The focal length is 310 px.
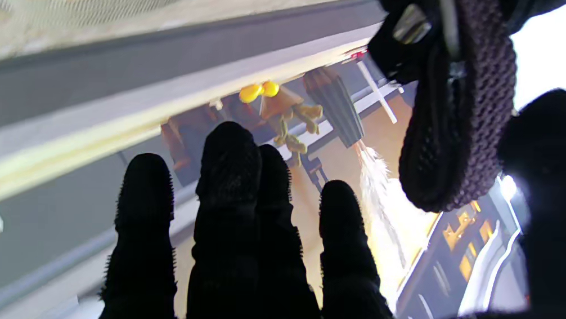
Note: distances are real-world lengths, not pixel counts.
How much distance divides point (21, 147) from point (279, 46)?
47.8 cm

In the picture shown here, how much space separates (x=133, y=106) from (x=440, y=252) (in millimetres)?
786

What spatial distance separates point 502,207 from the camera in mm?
1141

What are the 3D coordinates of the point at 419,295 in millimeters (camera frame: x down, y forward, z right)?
(301, 696, 302)

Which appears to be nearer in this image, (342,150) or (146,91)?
(146,91)

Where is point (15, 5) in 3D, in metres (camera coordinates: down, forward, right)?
(-0.144, 0.273, -0.251)

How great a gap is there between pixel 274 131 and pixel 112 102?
0.265 metres

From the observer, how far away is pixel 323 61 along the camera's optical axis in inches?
28.18

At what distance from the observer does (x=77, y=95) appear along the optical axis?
384mm

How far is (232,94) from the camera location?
52.6 cm

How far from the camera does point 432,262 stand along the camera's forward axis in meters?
0.770

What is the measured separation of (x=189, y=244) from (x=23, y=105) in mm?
262

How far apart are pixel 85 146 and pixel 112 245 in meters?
0.127

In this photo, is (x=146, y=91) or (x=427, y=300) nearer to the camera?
(x=146, y=91)

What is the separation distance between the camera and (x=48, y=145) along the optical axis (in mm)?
350

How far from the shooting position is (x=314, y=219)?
0.566 meters

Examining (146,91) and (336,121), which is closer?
(146,91)

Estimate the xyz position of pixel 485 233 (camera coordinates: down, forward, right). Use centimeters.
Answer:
(23.3, 99.8, 64.3)

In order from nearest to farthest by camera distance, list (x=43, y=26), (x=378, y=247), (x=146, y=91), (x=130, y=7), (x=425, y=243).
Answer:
(x=43, y=26) → (x=130, y=7) → (x=146, y=91) → (x=378, y=247) → (x=425, y=243)

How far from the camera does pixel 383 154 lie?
76.6cm

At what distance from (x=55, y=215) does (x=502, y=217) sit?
1.303 metres

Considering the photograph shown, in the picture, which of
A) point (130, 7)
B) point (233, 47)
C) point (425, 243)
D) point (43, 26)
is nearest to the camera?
point (43, 26)

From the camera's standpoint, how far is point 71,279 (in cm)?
32.8
